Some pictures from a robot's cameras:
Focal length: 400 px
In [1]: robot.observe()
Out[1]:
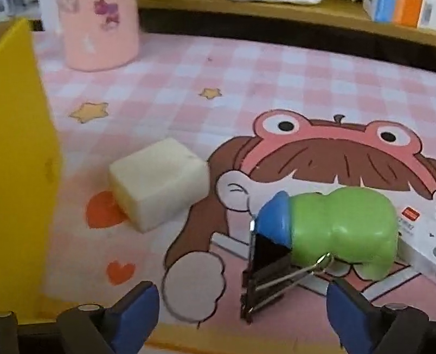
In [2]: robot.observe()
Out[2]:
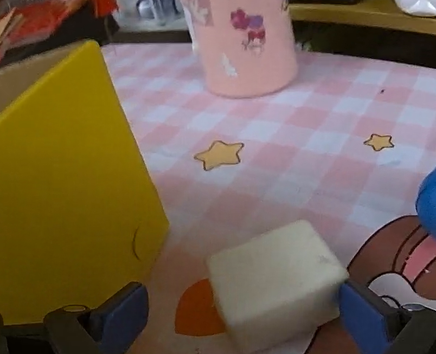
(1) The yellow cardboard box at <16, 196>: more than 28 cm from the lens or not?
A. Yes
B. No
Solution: B. No
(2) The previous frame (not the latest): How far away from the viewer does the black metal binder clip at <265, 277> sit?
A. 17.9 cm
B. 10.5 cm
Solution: A. 17.9 cm
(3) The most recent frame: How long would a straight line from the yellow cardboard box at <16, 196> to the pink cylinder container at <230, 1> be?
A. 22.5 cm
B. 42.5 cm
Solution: A. 22.5 cm
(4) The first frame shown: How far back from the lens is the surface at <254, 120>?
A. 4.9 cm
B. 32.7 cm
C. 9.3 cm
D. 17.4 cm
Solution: B. 32.7 cm
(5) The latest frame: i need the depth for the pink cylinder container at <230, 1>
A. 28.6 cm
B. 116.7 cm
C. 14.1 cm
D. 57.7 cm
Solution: A. 28.6 cm
